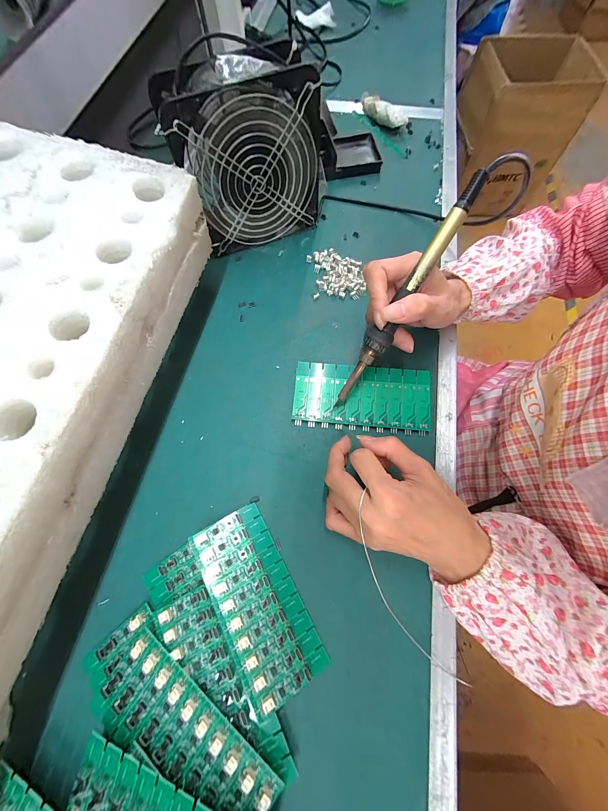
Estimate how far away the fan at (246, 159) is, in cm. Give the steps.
Edges: (242, 42), (242, 246)
True size ~ 22.6 cm
Size in the image = 246 - 42 = 204 px
Focal length ~ 270 px
Depth = focal length * true size / size in the image = 270 * 22.6 / 204 = 29.9 cm
